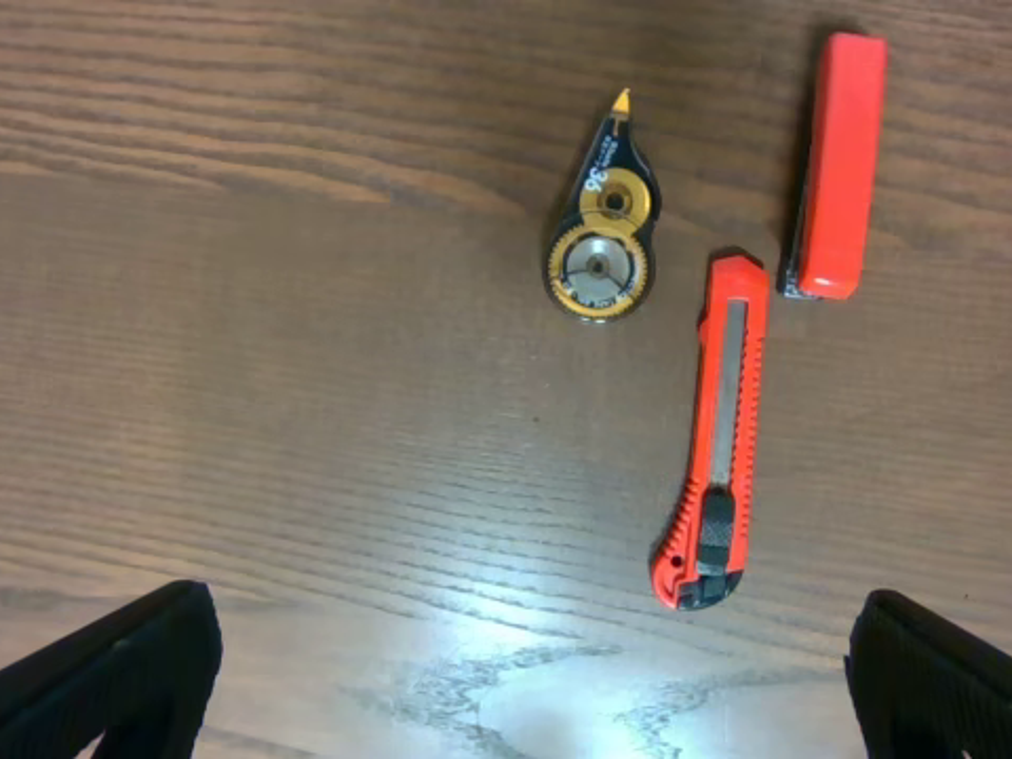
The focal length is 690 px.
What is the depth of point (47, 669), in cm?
6.7
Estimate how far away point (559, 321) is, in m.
0.298
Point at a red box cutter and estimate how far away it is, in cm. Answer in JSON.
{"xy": [705, 547], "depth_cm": 28.2}
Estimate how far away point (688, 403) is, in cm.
29.4
